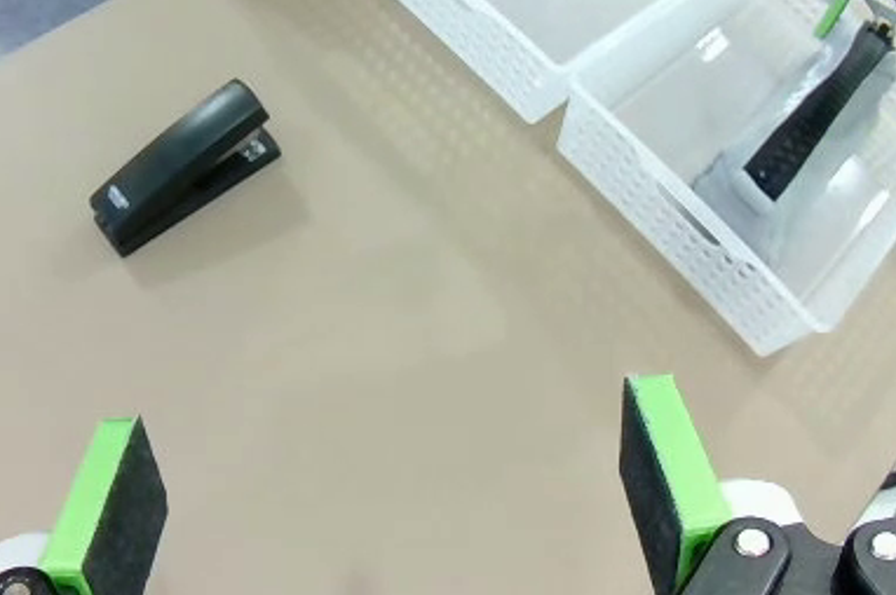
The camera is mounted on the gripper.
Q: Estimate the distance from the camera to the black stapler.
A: ~47.8 cm
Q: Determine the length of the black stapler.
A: ~11.5 cm
